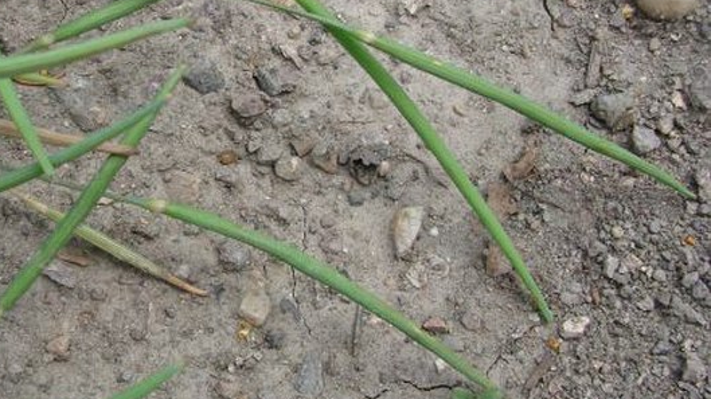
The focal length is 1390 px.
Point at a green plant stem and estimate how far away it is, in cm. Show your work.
Location: (316, 276)
Edge pixels: (120, 198), (493, 386)
Span in the image = √((493 - 120)² + (386 - 198)²) = 418 px
True span ≈ 9.1 cm
Depth = focal length · true span / span in the image = 1390 · 9.1 / 418 = 30.3 cm
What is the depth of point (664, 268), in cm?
33.8
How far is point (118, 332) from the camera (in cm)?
33.4
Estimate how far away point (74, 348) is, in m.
0.332
